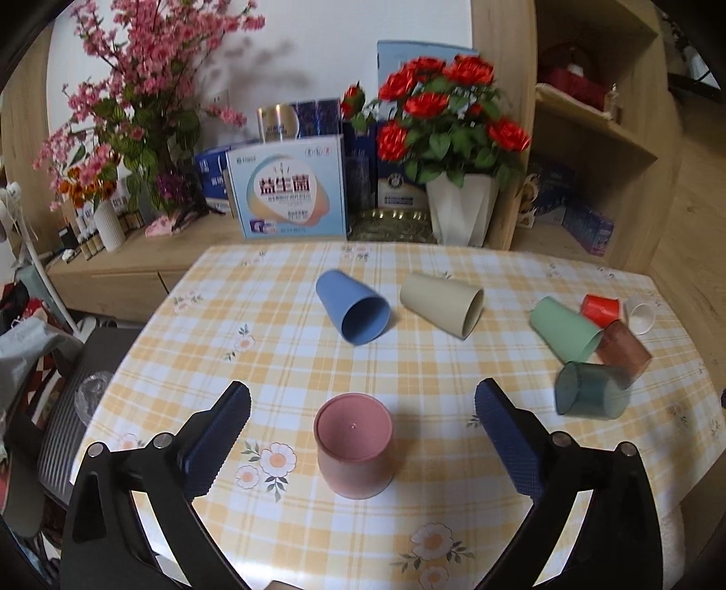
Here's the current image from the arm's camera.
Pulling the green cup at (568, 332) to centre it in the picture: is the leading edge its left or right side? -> left
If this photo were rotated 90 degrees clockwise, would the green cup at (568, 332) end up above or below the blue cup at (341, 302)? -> below
